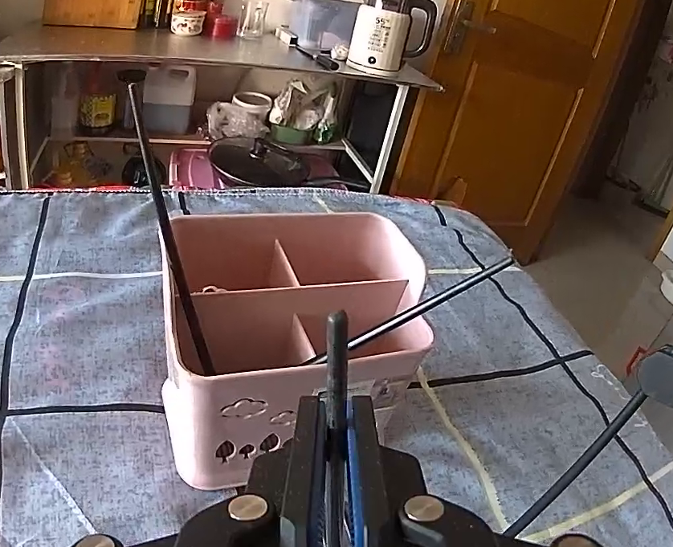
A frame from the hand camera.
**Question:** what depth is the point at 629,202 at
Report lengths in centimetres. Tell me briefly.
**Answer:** 322 centimetres or so.

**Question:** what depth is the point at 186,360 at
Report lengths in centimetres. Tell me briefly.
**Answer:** 25 centimetres or so.

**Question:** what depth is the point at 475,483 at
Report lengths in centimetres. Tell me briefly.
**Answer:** 33 centimetres or so.

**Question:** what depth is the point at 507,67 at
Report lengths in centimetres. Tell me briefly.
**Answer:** 144 centimetres or so.

